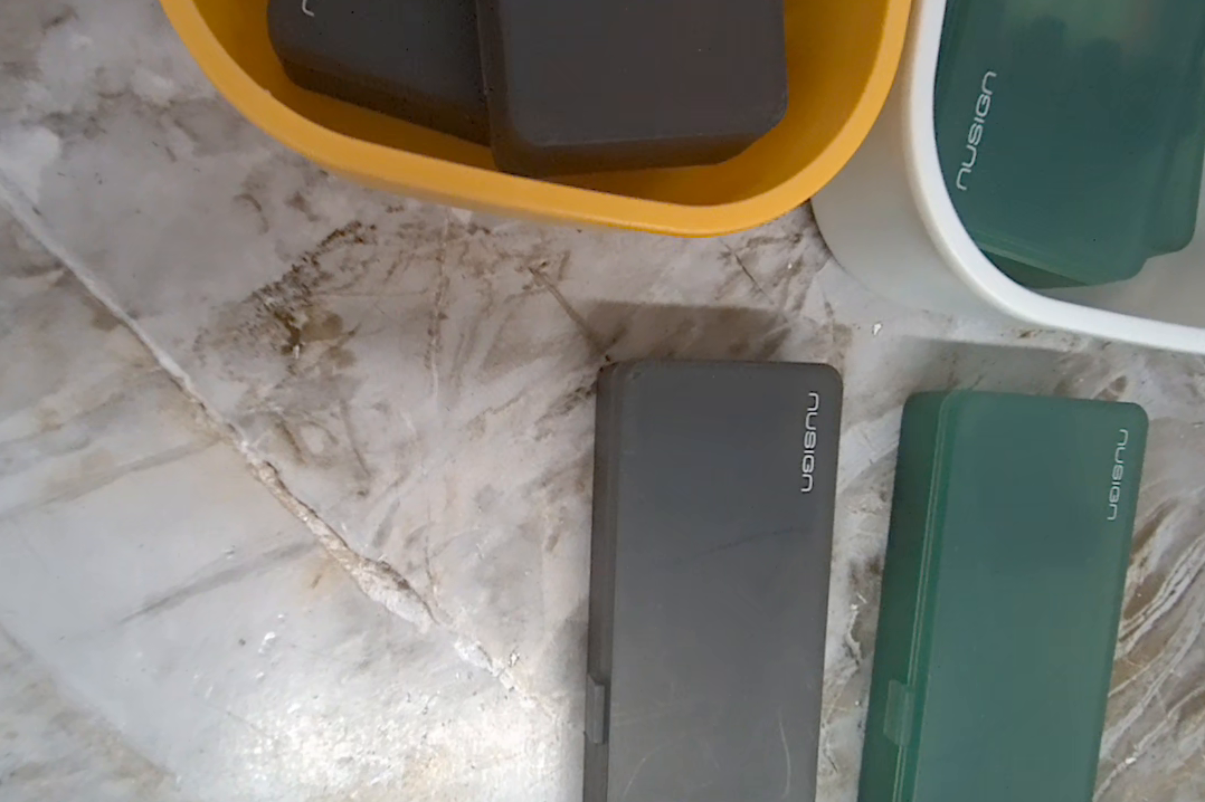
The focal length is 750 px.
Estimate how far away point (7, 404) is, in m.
0.20
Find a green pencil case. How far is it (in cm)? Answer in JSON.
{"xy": [995, 678], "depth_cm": 23.7}
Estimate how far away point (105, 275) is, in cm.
20.4
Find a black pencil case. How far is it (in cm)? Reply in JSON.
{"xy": [704, 700], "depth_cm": 22.0}
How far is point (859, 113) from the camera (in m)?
0.17
